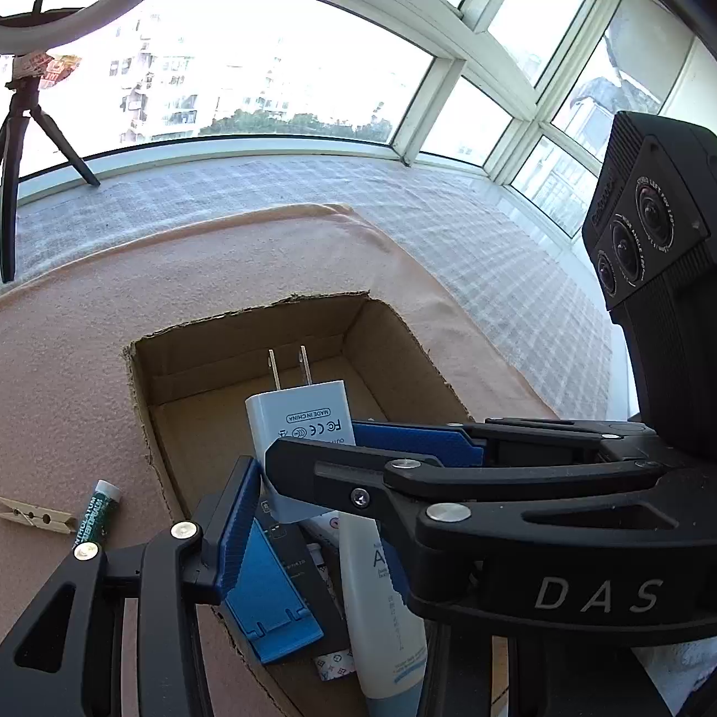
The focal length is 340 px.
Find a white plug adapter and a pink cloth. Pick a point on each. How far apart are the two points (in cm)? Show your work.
White plug adapter: at (297, 425), depth ≈ 11.4 cm
Pink cloth: at (38, 358), depth ≈ 18.8 cm
Difference across the image ≈ 19.9 cm
Depth difference = 18.8 − 11.4 = 7.4 cm
Distance = √(difference across the image² + depth difference²) = √(19.9² + 7.4²) = 21.2 cm
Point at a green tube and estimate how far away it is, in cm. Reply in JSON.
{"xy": [96, 516], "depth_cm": 14.3}
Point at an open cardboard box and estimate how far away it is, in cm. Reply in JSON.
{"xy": [181, 352], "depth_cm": 17.8}
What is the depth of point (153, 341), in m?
0.16
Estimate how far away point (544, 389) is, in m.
0.36
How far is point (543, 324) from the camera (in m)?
0.47
